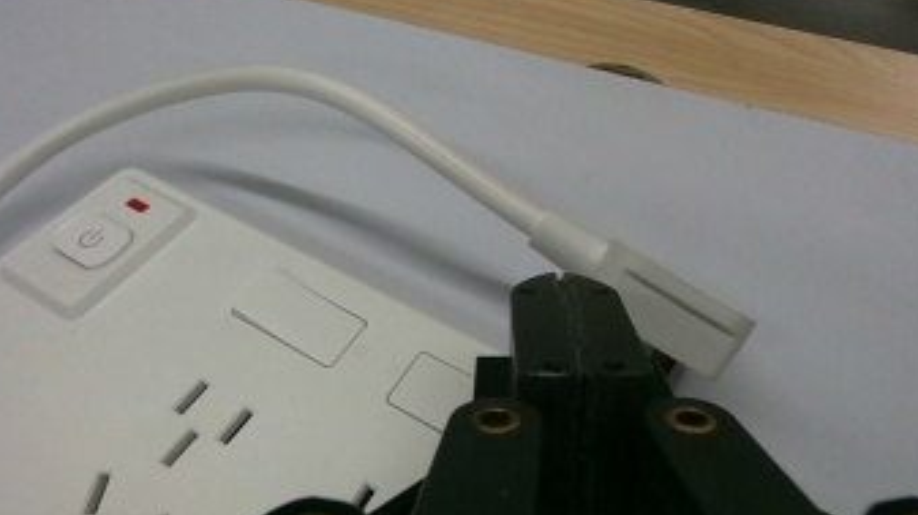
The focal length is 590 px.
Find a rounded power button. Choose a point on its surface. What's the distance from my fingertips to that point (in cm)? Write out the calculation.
Where the fingertips would meet: at (555, 320), depth ≈ 11.2 cm
Rounded power button: at (91, 238), depth ≈ 14.5 cm
Ahead = object depth - fingertip depth = 14.5 - 11.2 = 3.3 cm
Right of the fingertips ≈ -11.2 cm
Down from the fingertips ≈ -1.8 cm
Distance = √(ahead² + right² + down²) = √(3.3² + (-11.2)² + (-1.8)²) = 11.8 cm
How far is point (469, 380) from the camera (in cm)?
12.5
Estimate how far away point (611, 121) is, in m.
0.21
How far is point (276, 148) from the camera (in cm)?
20.5
